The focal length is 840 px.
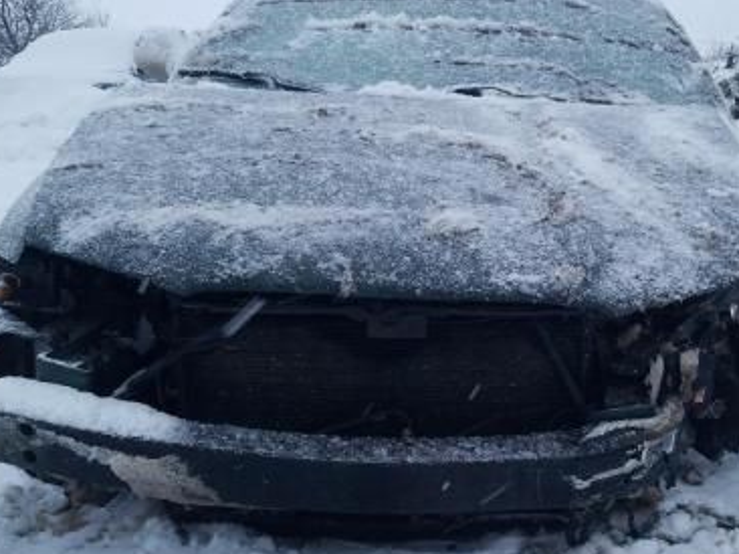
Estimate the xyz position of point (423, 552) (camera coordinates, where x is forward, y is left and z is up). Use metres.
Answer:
(2.09, -0.14, -0.70)

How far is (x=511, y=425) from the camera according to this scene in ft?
6.54

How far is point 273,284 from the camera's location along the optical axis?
1746mm

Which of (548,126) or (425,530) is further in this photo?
(548,126)

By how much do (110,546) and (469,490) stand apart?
38.5 inches

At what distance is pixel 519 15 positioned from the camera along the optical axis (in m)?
3.28

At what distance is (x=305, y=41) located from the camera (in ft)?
10.1

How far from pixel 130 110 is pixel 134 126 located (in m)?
0.15

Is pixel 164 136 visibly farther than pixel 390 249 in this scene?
Yes

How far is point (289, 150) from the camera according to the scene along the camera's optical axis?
225cm

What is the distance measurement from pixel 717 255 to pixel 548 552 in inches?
33.6

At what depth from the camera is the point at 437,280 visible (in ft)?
5.68

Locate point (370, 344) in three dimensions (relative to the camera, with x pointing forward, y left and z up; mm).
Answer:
(1957, -4, -158)

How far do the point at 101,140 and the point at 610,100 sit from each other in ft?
5.29

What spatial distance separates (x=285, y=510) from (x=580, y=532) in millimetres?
769

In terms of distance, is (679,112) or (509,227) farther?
(679,112)

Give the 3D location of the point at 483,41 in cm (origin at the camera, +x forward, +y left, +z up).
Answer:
(310, -42, 86)

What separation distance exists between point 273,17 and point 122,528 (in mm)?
1955

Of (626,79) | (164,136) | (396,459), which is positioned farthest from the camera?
(626,79)

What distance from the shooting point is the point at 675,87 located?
9.59 ft

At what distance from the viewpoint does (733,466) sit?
2.40m

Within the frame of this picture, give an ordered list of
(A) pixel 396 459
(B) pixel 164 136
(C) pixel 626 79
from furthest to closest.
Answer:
1. (C) pixel 626 79
2. (B) pixel 164 136
3. (A) pixel 396 459

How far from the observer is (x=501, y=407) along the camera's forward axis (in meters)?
1.99
